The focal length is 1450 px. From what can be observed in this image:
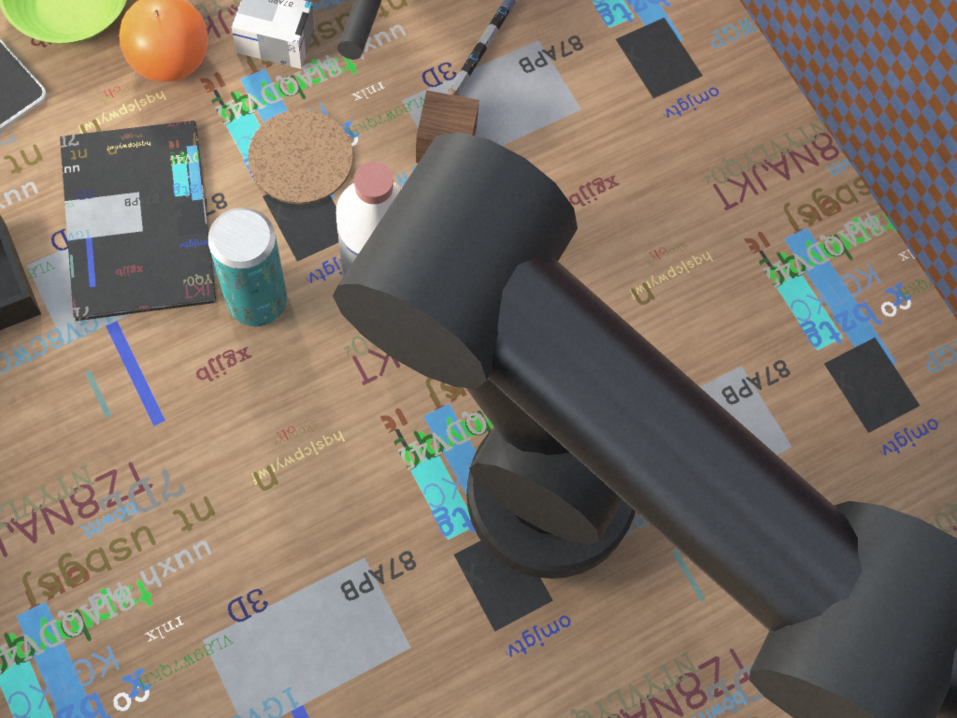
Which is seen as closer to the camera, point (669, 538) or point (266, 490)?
point (669, 538)

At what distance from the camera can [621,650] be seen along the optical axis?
1184mm

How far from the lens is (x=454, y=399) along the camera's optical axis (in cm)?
125.1

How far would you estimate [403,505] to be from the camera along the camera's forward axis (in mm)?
1217

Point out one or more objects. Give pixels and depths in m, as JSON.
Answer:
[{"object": "can", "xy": [249, 265], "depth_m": 1.143}, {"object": "book", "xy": [135, 221], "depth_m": 1.283}]

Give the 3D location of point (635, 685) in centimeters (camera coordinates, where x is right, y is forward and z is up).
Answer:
(12.7, 117.5, -26.4)

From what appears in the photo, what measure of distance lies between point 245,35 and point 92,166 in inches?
7.18

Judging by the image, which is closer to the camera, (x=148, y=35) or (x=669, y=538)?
(x=669, y=538)

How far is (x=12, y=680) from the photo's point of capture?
1.152m

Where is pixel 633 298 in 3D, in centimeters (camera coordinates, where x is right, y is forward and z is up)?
(13.8, 129.2, 5.4)

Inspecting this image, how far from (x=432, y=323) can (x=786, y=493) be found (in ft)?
0.754

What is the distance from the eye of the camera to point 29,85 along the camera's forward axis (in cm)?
132.6

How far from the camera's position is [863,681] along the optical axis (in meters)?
0.812

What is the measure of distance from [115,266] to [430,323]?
1.717 feet

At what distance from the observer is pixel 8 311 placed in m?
1.229

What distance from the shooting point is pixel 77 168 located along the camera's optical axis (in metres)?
1.298

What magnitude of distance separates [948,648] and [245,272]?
0.602 meters

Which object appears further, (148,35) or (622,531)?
(148,35)
